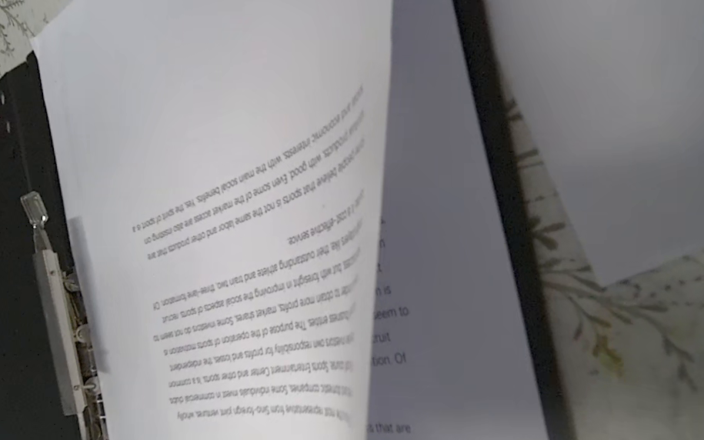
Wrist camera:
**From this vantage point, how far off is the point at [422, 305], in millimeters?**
The point at [422, 305] sits about 143mm away.

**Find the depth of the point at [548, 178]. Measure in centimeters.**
That's 12.3cm.

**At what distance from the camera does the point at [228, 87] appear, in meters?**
The point at [228, 87] sits about 0.184m away.

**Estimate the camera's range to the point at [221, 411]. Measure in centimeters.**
Its depth is about 19.8cm.

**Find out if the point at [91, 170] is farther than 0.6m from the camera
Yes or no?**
No.

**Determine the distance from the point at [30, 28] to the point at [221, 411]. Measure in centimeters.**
Just about 21.8cm.

